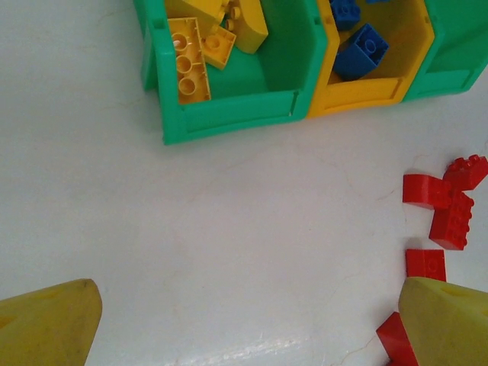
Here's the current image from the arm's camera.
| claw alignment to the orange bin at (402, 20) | right: 141 mm and up: 88 mm |
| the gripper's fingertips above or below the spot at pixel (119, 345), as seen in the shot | above |
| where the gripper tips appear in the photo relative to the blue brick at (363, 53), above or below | below |
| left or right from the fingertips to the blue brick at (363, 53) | right |
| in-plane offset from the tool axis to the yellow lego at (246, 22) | left: 1 mm and up: 84 mm |
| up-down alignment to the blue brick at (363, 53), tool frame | up: 60 mm |
